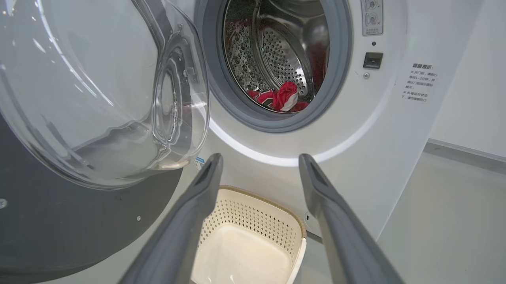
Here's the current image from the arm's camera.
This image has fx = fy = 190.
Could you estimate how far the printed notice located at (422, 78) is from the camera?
22.1 centimetres
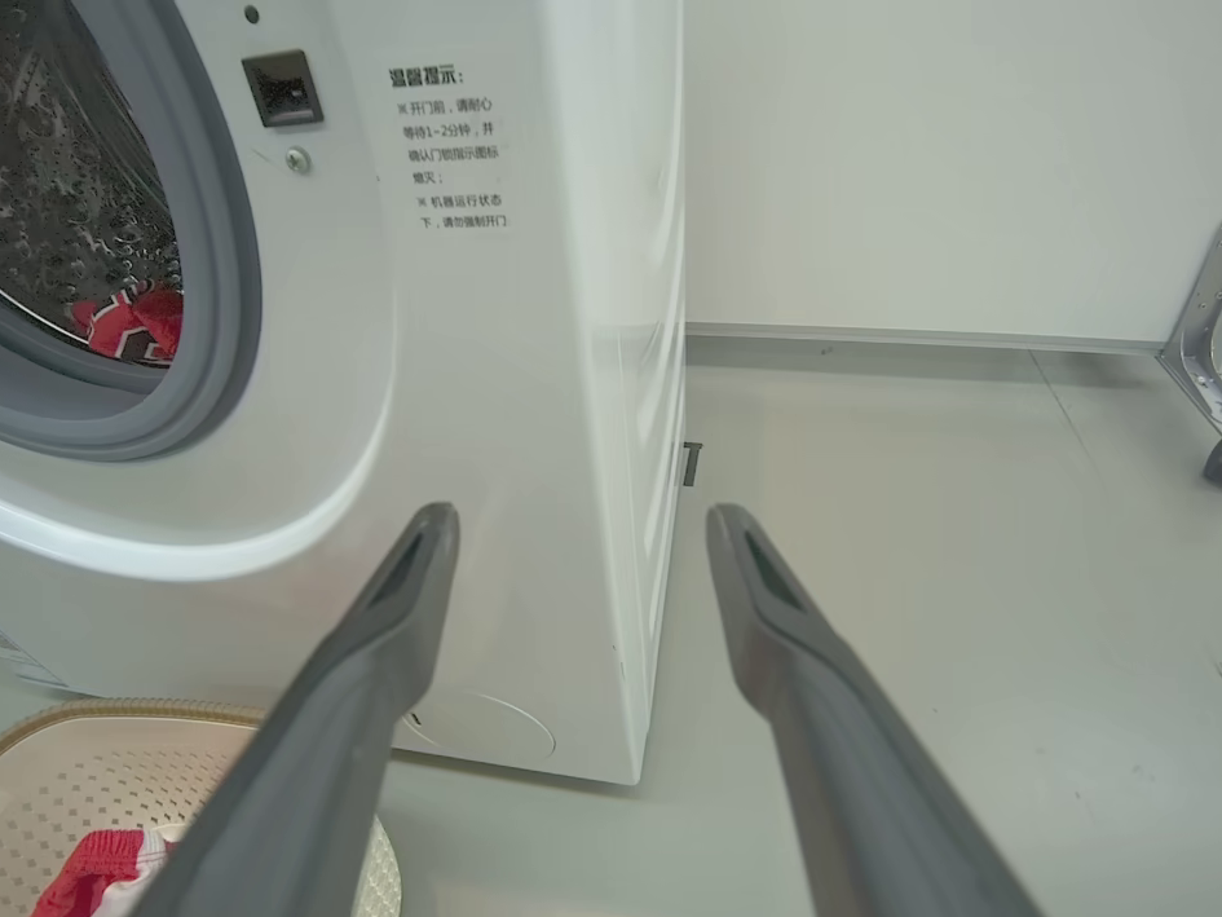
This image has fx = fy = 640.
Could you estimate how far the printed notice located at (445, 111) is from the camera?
17.2 centimetres
